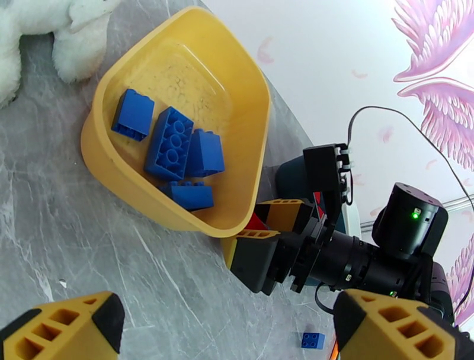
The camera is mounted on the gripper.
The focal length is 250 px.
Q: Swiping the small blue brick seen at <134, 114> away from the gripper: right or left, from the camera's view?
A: Left
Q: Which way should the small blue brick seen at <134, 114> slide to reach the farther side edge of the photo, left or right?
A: Right
